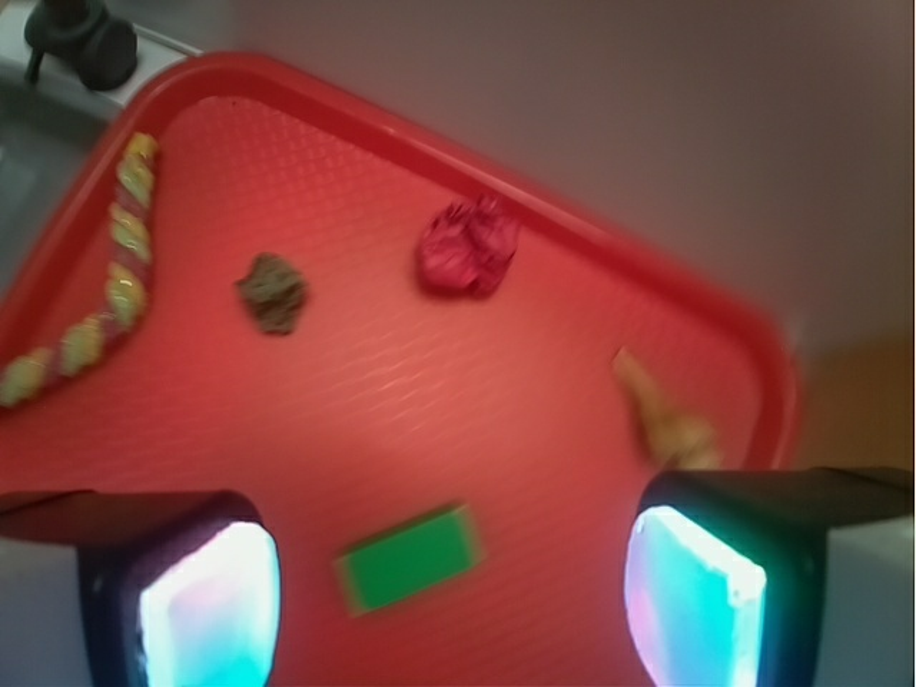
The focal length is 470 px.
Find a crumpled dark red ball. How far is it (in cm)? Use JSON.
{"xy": [464, 249], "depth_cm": 27.0}
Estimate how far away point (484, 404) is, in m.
0.27
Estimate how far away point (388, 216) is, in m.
0.28
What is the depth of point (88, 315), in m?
0.24
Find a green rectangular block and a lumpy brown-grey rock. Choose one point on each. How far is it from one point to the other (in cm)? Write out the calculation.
Green rectangular block: pixel (410, 560), depth ~ 24.3 cm
Lumpy brown-grey rock: pixel (274, 292), depth ~ 25.1 cm
Offset in the image plane ~ 15.8 cm
Depth offset = 25.1 - 24.3 = 0.8 cm
Total distance = sqrt(offset in the image plane**2 + depth offset**2) = sqrt(15.8**2 + 0.8**2) = 15.8 cm
